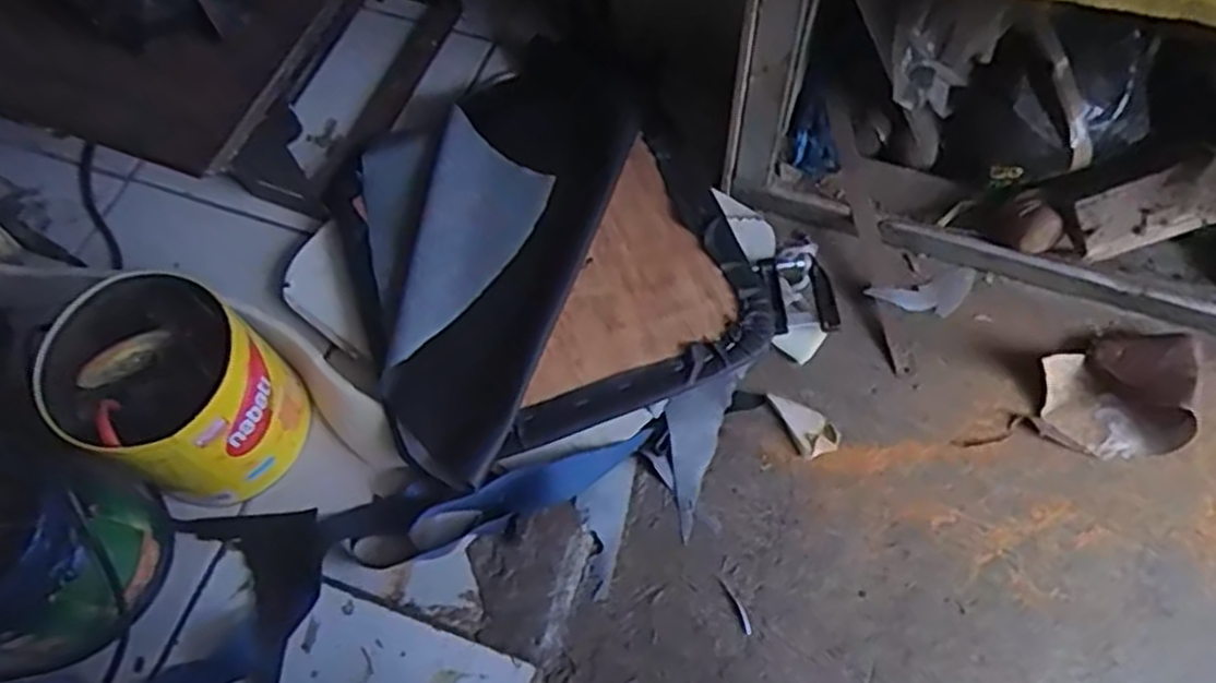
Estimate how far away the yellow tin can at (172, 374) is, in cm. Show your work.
Opposite edges: (52, 322), (303, 447)
True size ≈ 23.5 cm
Apparent size = √((303 - 52)² + (447 - 322)²) = 280 px
Focal length ≈ 810 px
Depth = focal length · true size / apparent size = 810 · 23.5 / 280 = 68.0 cm
